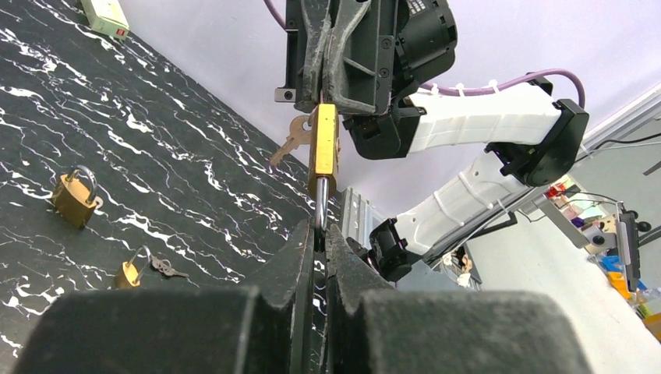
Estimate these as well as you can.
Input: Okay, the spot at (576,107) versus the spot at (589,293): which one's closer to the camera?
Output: the spot at (576,107)
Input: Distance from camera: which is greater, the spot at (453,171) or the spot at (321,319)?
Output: the spot at (453,171)
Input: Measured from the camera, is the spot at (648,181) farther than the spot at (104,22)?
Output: yes
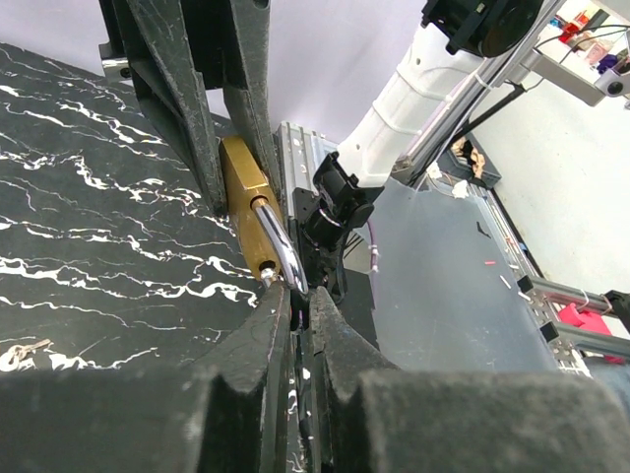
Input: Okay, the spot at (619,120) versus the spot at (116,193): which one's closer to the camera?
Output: the spot at (116,193)
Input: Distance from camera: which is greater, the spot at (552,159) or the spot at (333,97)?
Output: the spot at (552,159)
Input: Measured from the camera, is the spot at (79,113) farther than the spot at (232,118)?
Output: yes
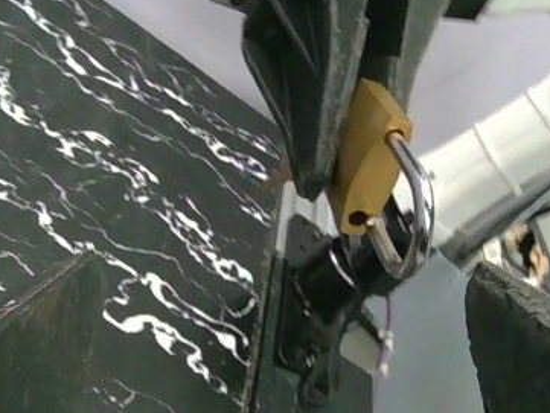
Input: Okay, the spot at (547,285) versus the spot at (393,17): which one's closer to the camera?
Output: the spot at (393,17)
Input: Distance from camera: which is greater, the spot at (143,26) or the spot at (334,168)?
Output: the spot at (143,26)
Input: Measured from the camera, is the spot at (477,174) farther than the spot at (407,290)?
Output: no
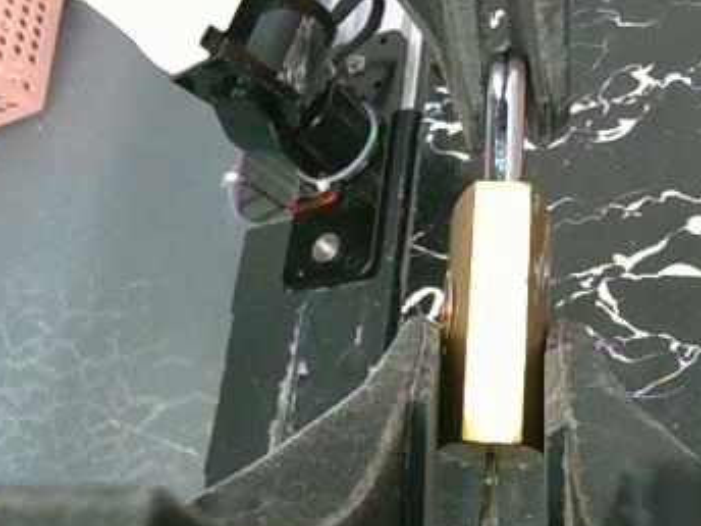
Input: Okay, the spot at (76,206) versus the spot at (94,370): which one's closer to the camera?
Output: the spot at (94,370)
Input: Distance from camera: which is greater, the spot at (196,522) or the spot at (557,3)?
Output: the spot at (557,3)
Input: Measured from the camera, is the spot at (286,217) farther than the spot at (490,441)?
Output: yes
